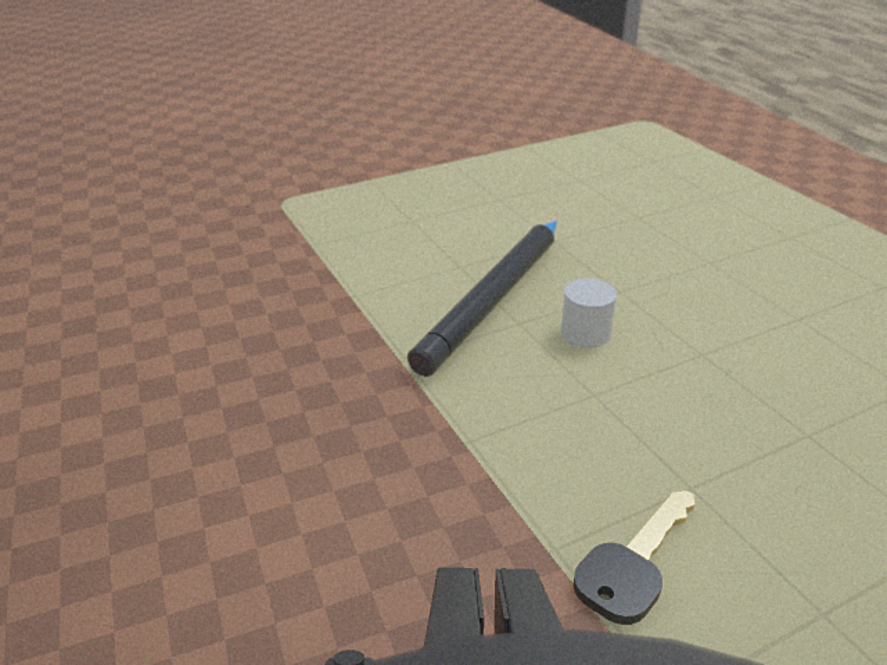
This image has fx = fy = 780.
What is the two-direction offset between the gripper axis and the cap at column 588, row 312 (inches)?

1.6 inches to the right and 2.1 inches up

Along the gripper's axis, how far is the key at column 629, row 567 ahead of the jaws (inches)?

Approx. 1.5 inches

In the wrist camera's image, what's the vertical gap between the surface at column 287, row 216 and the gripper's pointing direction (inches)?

3.7 inches up

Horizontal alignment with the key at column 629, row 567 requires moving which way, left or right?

Right

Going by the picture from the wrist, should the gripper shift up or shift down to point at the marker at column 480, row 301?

Up

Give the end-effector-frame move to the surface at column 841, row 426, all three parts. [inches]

4.5 inches to the right, 0.8 inches up and 3.4 inches forward

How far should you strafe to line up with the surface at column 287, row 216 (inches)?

3.2 inches to the left

